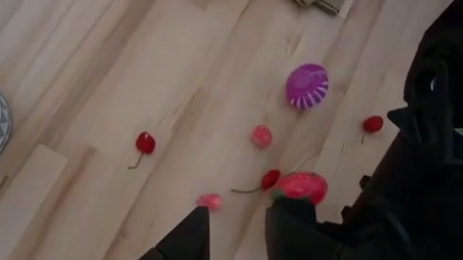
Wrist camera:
I'm about to grab the purple ball seen at (307, 83). How wide is it?
A: 10.7 cm
B: 5.1 cm
C: 7.4 cm
D: 3.5 cm
B
At what distance from the camera does the purple ball seen at (307, 83) appear?
A: 56.3 cm
B: 39.8 cm
B
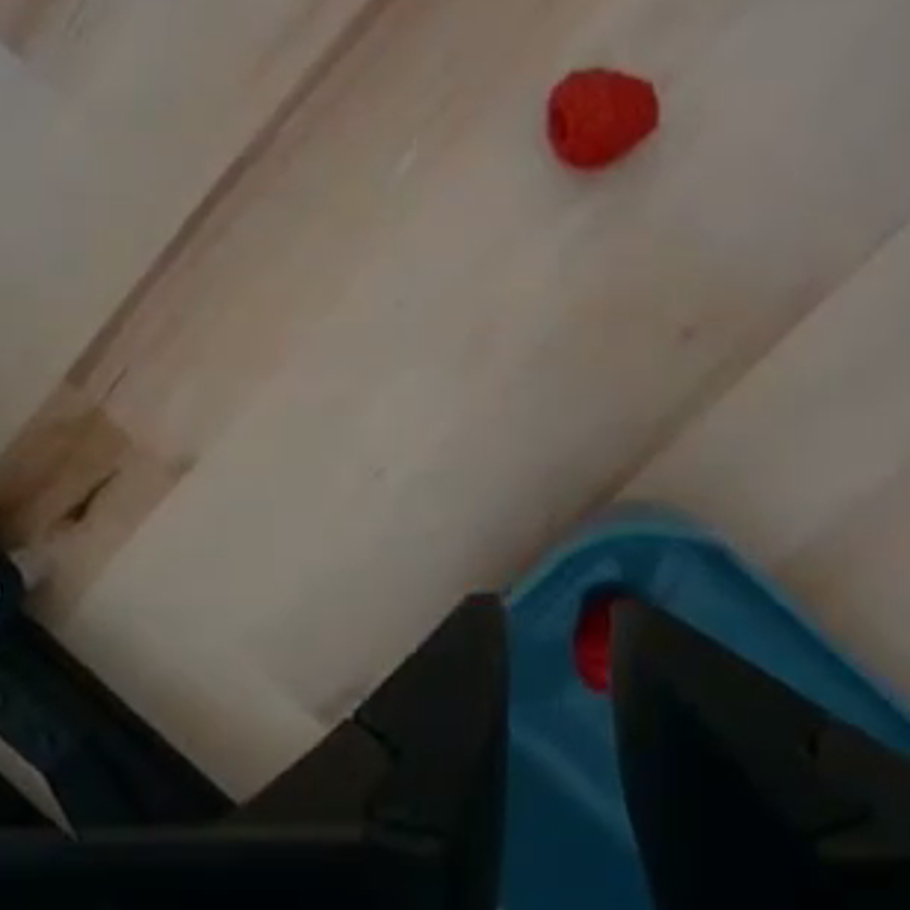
I'm about to grab the small red berry seen at (604, 104). How wide is it?
A: 5.8 cm
B: 2.7 cm
B
At what distance from the camera does the small red berry seen at (604, 104) appear?
A: 43.1 cm
B: 155.8 cm
C: 82.0 cm
D: 22.7 cm
D
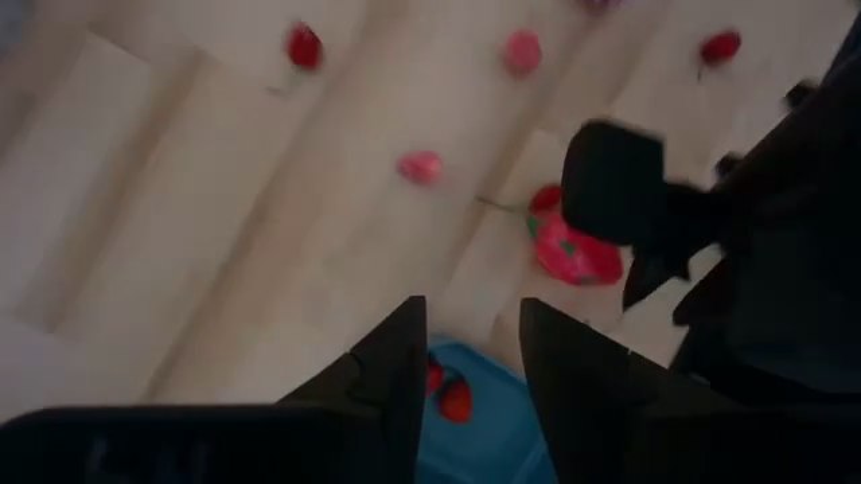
At what distance from the camera does the strawberry seen at (455, 397) appear?
A: 86.9 cm
B: 30.2 cm
C: 147.5 cm
D: 51.2 cm
B
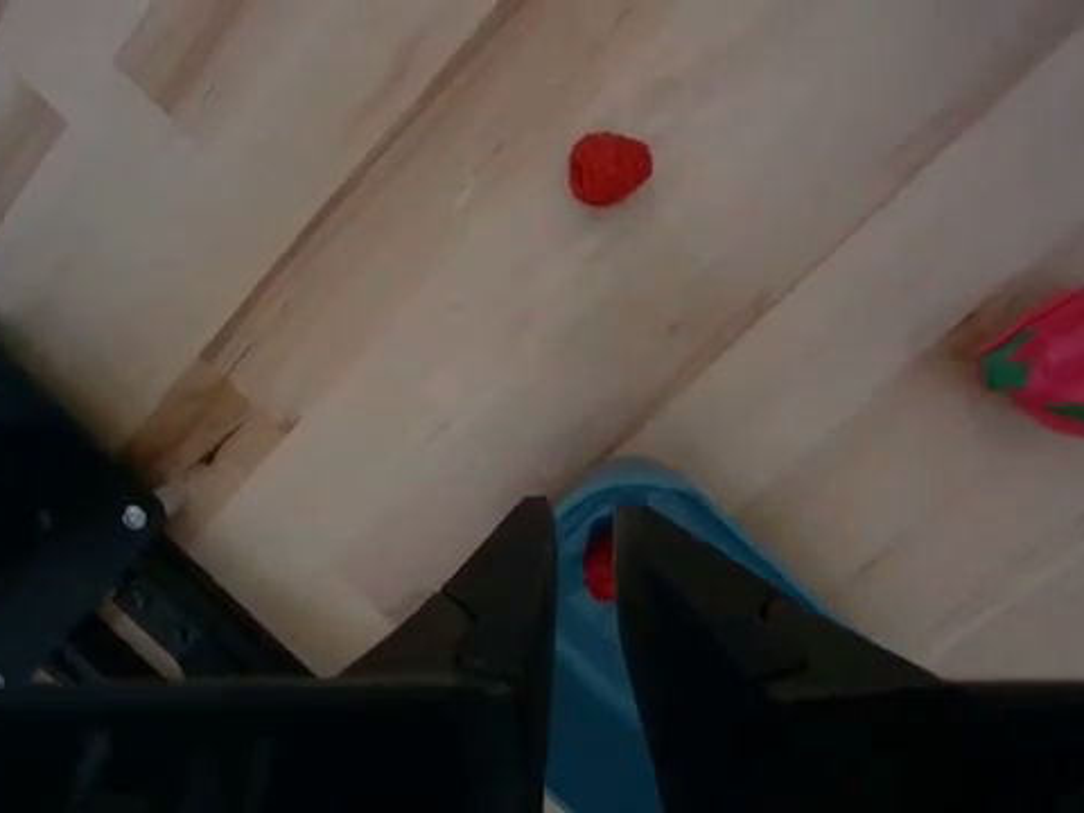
At what distance from the camera does the small red berry seen at (613, 165) appear?
A: 14.8 cm
B: 36.3 cm
C: 56.8 cm
D: 23.2 cm
D
